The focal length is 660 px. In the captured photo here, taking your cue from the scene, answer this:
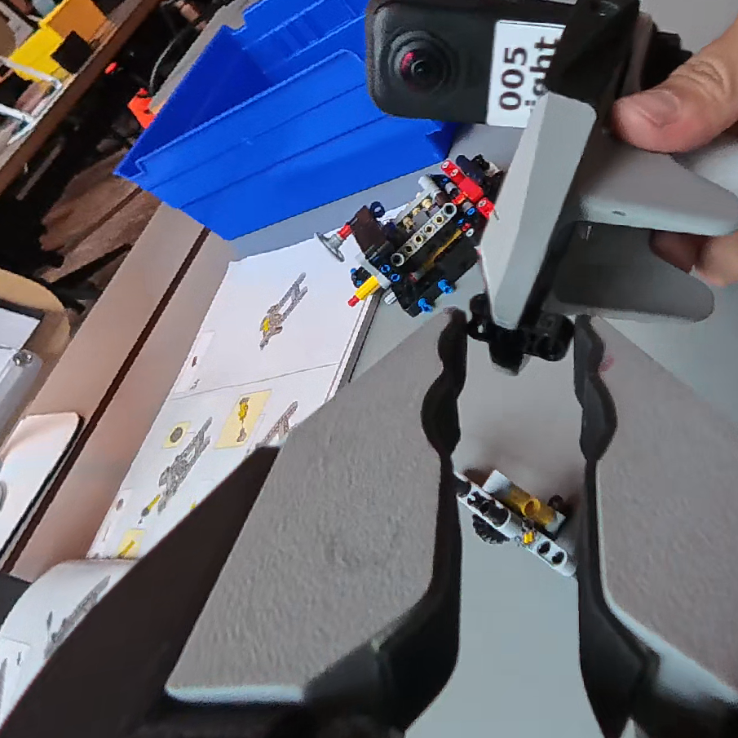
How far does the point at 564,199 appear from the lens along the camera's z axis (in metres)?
0.14

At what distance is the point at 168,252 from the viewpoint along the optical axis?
759 millimetres

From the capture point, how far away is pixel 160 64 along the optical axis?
0.88 metres

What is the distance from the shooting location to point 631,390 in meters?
0.10

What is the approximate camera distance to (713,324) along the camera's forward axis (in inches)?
9.76
